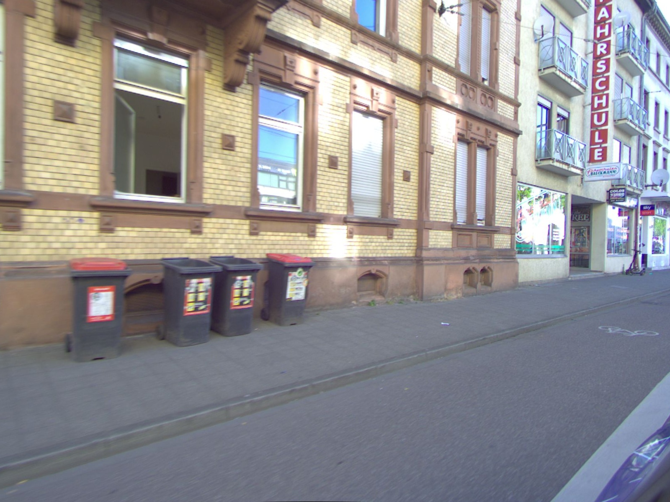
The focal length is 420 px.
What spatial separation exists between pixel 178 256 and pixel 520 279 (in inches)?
413

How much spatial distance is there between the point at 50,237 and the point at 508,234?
447 inches

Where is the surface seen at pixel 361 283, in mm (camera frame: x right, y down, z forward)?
(545, 639, 8733)

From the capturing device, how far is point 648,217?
24.2 m

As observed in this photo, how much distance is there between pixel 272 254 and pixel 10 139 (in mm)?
3614

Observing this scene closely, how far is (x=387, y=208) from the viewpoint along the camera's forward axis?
9.07m

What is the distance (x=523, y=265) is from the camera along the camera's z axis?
13531 mm

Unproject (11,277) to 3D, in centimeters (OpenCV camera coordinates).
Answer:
(-366, 28, 451)

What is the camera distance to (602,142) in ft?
60.2

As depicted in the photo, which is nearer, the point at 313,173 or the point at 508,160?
the point at 313,173

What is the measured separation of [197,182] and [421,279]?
18.2ft

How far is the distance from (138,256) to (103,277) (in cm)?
127

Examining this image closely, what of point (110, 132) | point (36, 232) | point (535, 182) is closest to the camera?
point (36, 232)

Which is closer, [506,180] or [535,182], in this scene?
[506,180]

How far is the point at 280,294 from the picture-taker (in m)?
6.50

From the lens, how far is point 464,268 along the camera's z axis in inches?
417

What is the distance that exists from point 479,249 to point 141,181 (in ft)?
29.6

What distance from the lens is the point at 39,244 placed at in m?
4.77

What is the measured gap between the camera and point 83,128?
5007 mm

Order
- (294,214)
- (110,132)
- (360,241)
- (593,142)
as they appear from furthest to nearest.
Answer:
(593,142)
(360,241)
(294,214)
(110,132)

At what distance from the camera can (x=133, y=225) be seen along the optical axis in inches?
215

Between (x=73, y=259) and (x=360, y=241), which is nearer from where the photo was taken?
(x=73, y=259)

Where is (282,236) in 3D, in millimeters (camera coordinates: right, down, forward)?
(-919, -242, 7162)
